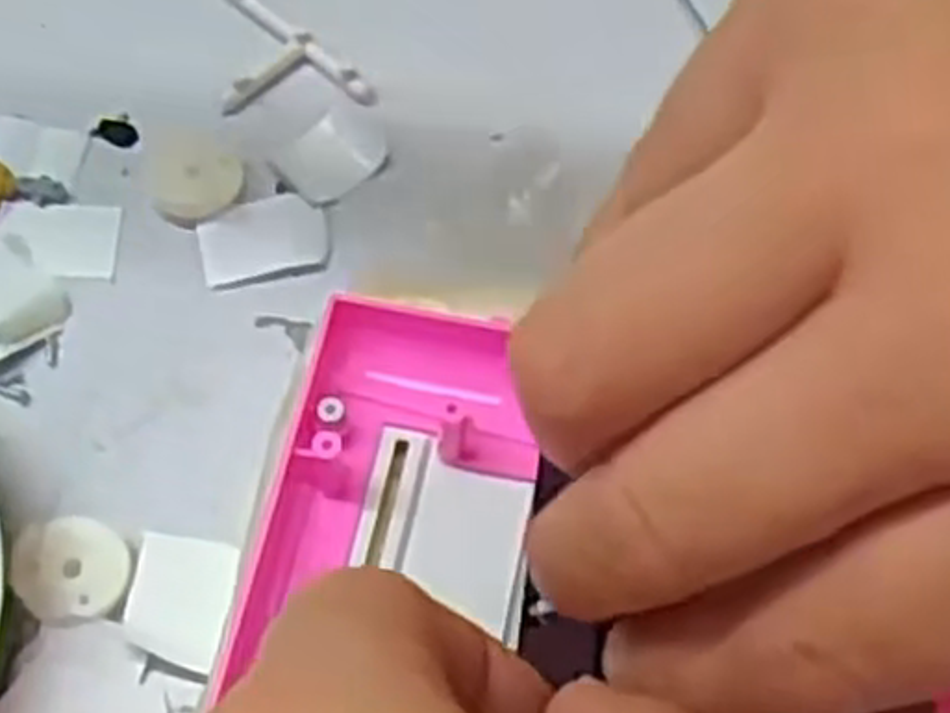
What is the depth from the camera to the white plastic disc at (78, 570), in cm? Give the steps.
Opposite edges: (9, 570), (132, 570)
True size across the line of sight ≈ 2.5 cm
Size in the image = 132 − 9 = 123 px
Focal length ≈ 1380 px
Distance = focal length × true size ÷ size in the image = 1380 × 2.5 ÷ 123 = 28.0 cm
